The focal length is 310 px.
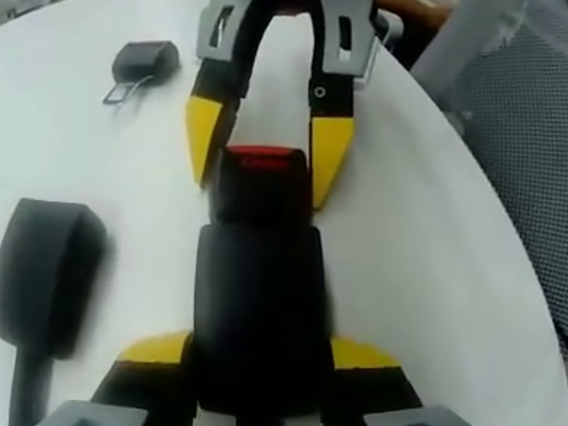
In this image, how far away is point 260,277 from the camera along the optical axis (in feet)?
0.36

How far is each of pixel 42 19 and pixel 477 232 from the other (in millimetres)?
740

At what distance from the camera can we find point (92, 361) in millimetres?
113

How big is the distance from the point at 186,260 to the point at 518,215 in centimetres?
24.4

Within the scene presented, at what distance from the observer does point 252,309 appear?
0.10 m

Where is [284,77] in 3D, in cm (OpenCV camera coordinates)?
(0.2, -11.8, 25.1)

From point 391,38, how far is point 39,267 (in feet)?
2.92

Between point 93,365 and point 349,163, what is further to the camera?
point 349,163

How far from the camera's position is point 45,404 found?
3.69 inches

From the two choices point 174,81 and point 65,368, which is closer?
point 65,368

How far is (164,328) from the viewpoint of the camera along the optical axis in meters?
0.13

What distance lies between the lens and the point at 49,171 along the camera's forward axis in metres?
0.17

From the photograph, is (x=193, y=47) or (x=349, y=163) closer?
(x=349, y=163)

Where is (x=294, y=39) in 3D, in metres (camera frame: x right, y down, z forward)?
(0.016, -0.190, 0.301)

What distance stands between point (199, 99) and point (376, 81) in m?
0.18

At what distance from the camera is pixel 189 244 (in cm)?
15.6

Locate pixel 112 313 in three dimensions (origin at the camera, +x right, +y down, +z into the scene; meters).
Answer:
(-0.083, 0.051, 0.129)

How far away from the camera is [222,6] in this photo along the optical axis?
141mm

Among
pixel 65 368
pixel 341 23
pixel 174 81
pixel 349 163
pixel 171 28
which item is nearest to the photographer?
pixel 65 368

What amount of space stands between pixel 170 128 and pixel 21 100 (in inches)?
7.91

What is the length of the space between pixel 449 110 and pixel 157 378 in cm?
32.4

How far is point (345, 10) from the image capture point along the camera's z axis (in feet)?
0.45

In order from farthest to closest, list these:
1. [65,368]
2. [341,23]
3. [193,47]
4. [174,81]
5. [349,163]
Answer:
[193,47], [174,81], [349,163], [341,23], [65,368]
